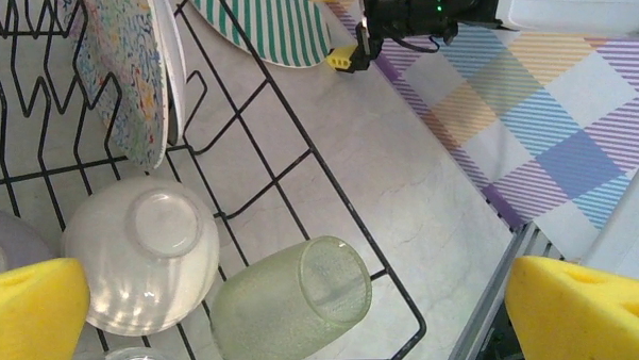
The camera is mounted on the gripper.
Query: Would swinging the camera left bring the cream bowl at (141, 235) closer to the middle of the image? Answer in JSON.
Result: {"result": "yes"}
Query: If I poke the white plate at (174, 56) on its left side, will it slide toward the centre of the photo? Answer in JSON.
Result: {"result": "yes"}
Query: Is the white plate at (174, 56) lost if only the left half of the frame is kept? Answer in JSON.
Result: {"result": "no"}
